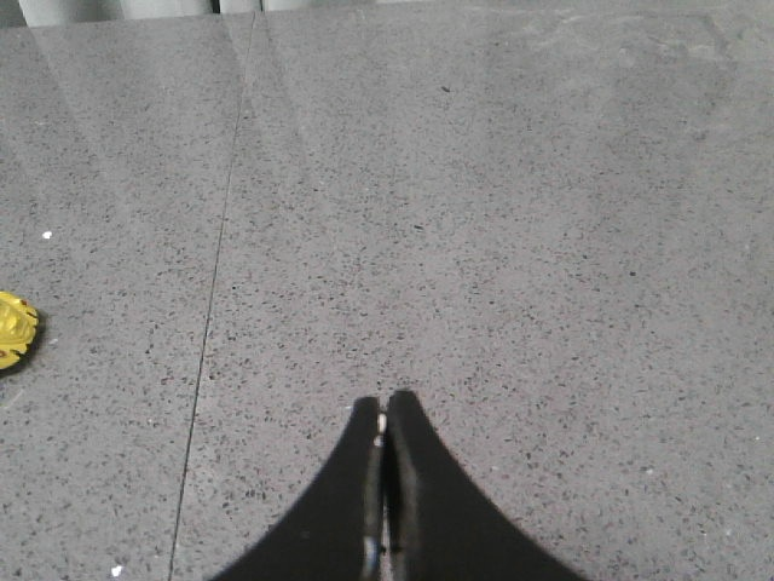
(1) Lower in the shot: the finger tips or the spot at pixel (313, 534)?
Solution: In the shot, the spot at pixel (313, 534) appears lower than the finger tips.
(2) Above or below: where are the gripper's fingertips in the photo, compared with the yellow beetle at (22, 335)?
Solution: In the photo, the gripper's fingertips are below the yellow beetle at (22, 335).
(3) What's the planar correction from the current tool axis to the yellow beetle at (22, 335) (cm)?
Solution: It's 18.7 cm left and 6.4 cm down in the gripper's frame.
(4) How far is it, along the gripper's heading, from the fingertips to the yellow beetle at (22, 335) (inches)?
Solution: 6.9 in forward.
